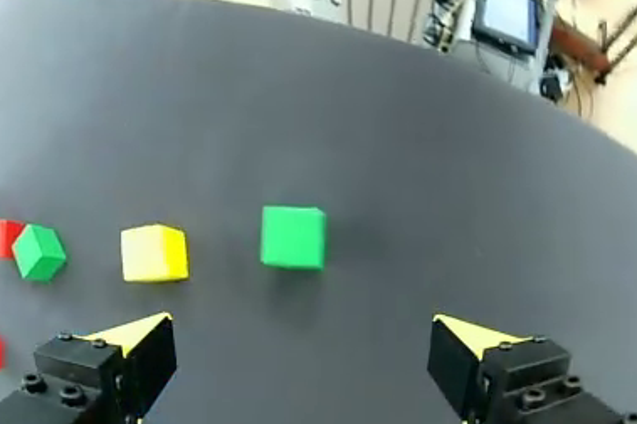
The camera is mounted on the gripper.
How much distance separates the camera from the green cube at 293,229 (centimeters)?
18.4 centimetres.
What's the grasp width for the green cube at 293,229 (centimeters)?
3.2 centimetres.
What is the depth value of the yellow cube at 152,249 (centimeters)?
19.0 centimetres.
